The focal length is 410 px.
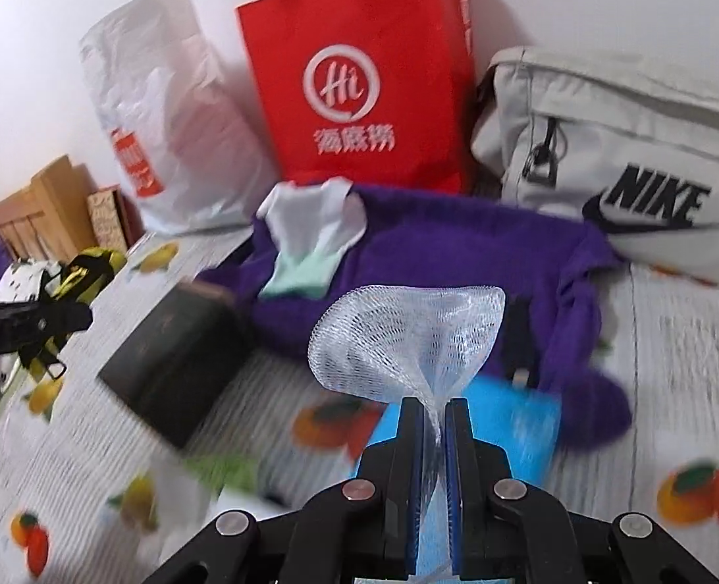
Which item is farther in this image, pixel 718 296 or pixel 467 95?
pixel 467 95

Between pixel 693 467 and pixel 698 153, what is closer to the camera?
pixel 693 467

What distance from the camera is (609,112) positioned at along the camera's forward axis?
267 mm

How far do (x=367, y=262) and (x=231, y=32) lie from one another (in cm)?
42.2

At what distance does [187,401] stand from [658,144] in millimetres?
429

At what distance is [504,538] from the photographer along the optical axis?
0.199 feet

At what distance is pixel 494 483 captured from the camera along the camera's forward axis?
7.2cm

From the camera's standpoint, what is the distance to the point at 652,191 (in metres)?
0.27

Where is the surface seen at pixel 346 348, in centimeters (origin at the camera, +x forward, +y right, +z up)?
(13.9, -0.5, -1.9)

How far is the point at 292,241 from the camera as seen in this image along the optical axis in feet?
1.32

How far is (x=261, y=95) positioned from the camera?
431 millimetres

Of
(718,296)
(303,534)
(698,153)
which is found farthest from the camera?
(718,296)

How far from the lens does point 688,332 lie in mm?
246

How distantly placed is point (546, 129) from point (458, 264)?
150 mm

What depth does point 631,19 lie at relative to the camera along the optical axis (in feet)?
0.99

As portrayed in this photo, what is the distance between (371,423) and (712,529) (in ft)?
0.78

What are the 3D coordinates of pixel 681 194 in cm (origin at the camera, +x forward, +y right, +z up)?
(25.1, 26.2, 8.6)

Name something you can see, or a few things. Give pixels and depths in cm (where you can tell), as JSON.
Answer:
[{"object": "white mesh net", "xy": [406, 340]}, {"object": "dark box", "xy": [176, 359], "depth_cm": 27.3}, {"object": "beige Nike bag", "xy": [656, 168], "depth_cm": 25.7}]
